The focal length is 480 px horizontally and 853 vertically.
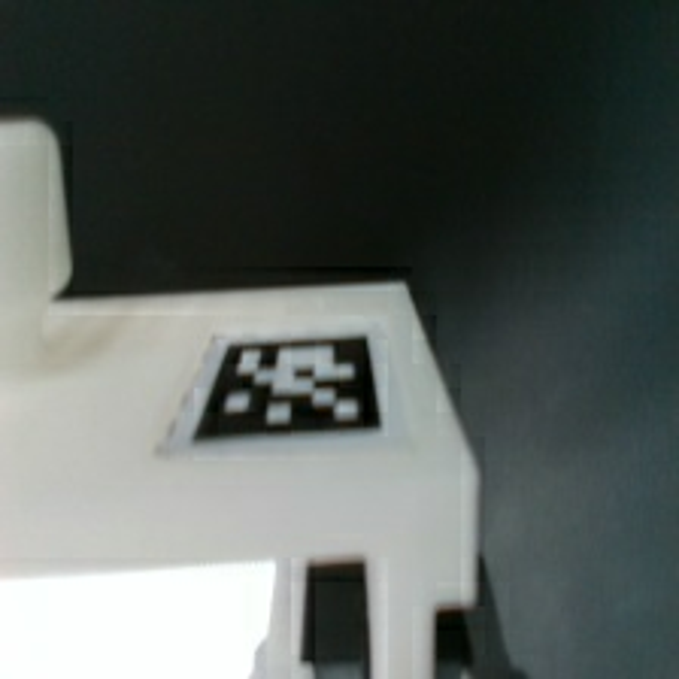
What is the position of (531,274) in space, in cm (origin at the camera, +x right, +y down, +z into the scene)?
(4.0, -0.7, 10.2)

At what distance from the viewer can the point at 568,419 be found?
4.23 inches

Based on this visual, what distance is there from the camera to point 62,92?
0.301ft

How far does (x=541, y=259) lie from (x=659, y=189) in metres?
0.026

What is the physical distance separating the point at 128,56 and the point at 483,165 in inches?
2.76

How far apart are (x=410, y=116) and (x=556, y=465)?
0.182 ft

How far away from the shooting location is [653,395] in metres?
0.107

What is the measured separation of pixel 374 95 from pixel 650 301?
2.56 inches

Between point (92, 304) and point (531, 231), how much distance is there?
0.300 ft

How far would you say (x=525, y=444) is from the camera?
108mm

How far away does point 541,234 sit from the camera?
100 mm

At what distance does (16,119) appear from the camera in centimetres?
9.2

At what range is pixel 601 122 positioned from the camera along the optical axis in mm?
97

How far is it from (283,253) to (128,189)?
3.1 cm

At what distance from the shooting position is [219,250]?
0.321 feet

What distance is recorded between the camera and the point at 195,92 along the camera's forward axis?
93 mm

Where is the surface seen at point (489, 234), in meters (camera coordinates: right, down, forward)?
(0.030, -0.012, 0.100)

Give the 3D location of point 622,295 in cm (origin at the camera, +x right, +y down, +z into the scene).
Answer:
(6.0, -0.5, 10.3)
